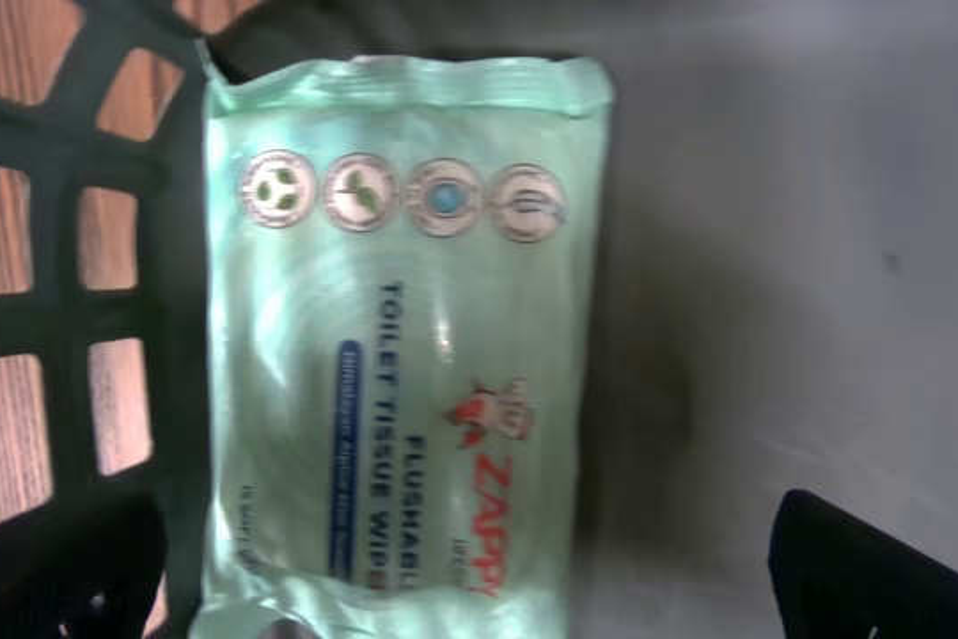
**sideways + vertical offset from gripper axis to the package seen at column 407, row 167
Give it in cm. Roughly is fine.**
Just 1 centimetre to the left and 5 centimetres up.

**Compute the depth of the package seen at column 407, row 167 in camera coordinates. Give it in cm. Roughly is fine.**
It's 11 centimetres away.

